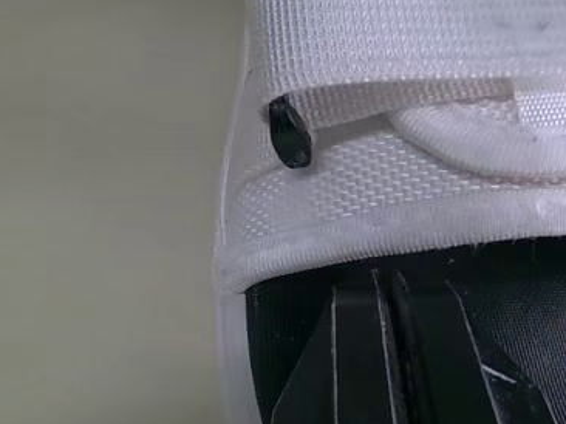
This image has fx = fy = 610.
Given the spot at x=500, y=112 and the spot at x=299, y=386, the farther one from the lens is the spot at x=500, y=112.
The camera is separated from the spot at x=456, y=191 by 9.1 cm.
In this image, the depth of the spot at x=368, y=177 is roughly 9.4 cm.
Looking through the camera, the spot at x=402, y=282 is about 8.3 cm away.
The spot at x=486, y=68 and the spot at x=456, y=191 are 1.9 cm apart.
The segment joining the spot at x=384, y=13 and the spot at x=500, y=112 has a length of 2.4 cm.
